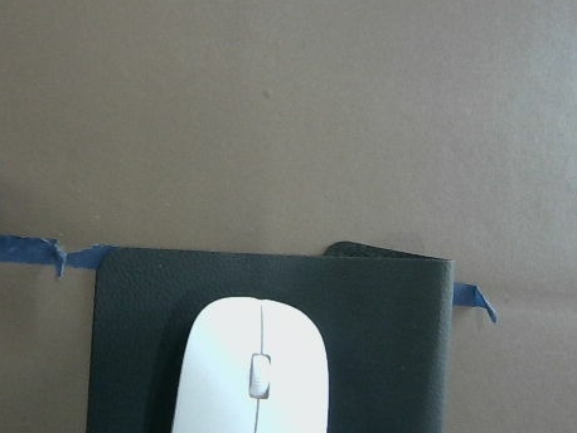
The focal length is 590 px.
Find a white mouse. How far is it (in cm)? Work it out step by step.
Position in the image: (250, 419)
Endpoints: (178, 387), (327, 397)
Apparent size = √((327 - 178)² + (397 - 387)²) = 149 px
Actual size ≈ 5.3 cm
Distance = focal length · actual size / apparent size = 590 · 5.3 / 149 = 21.0 cm
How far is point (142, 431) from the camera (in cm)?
22.0
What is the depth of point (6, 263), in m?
0.216
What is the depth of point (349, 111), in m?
0.258
